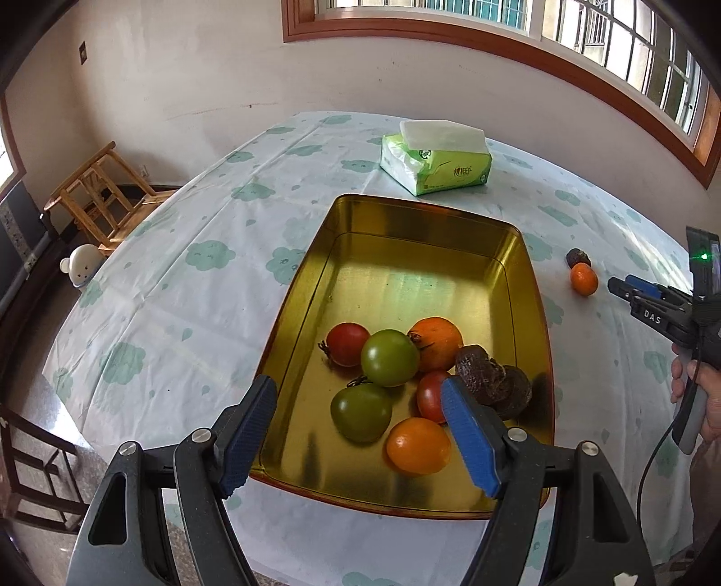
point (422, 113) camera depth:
67.1 centimeters.
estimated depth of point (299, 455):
16.0 centimeters.
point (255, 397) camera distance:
9.1 centimeters.
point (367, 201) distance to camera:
23.9 centimeters.
